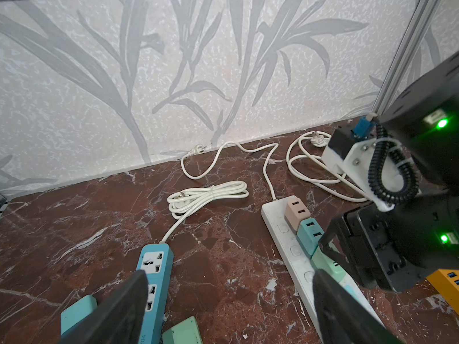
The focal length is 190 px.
- What would the camera-frame (x right, y down, z forward) coordinates of the blue power strip be, in centimetres, if you shifted the origin to the gripper's fingertips?
= (-12.5, 8.5, 24.0)
- Report the 3D vector pointing from the gripper's fingertips to the beige plug. Axes: x right, y down, z forward. Units: centimetres.
= (11.2, 1.5, 22.8)
